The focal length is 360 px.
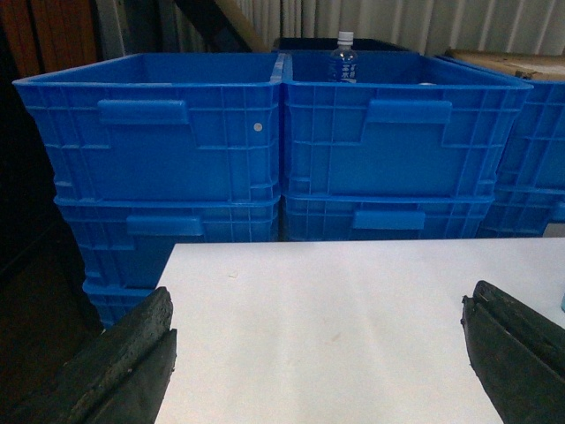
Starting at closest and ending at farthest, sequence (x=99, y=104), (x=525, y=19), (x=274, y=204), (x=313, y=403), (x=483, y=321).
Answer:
(x=483, y=321) → (x=313, y=403) → (x=99, y=104) → (x=274, y=204) → (x=525, y=19)

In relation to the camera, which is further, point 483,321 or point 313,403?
point 313,403

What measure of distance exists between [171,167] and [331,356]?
0.301m

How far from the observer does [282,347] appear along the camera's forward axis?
1.153 ft

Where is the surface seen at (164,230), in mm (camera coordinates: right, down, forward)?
(-172, 14, 497)

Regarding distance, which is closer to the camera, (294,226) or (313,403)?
(313,403)

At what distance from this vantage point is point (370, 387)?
0.313 metres

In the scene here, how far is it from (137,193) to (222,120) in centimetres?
15.9

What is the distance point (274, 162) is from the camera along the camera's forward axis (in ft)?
1.584

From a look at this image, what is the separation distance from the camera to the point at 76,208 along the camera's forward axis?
489 mm

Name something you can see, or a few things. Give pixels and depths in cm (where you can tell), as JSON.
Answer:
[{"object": "water bottle", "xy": [344, 61]}, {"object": "stacked deep blue crates", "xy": [273, 140], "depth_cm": 46.4}]

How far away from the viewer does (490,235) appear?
59.2cm

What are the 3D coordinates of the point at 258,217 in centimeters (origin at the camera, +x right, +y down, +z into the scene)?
(-4.3, -0.5, 50.2)

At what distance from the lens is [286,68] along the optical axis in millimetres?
551

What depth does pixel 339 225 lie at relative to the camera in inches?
21.11

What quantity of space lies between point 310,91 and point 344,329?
28.3cm

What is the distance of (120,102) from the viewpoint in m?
0.410

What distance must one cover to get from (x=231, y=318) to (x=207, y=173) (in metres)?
0.191
